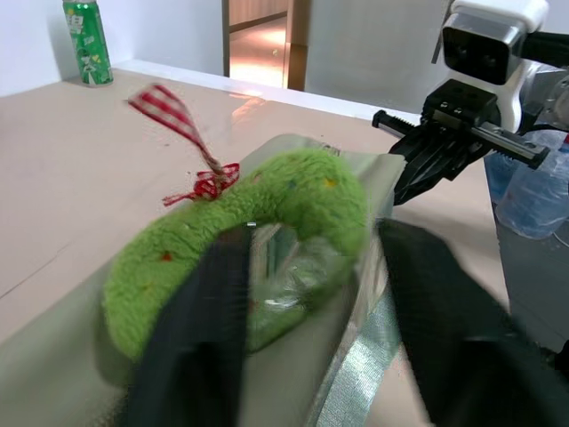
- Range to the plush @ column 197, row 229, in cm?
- About 10 centimeters
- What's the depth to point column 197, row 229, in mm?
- About 105 millimeters
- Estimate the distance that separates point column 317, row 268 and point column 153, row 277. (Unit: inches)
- About 2 inches
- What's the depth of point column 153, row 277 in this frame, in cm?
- About 10 centimeters
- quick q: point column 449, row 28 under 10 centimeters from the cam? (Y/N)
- N
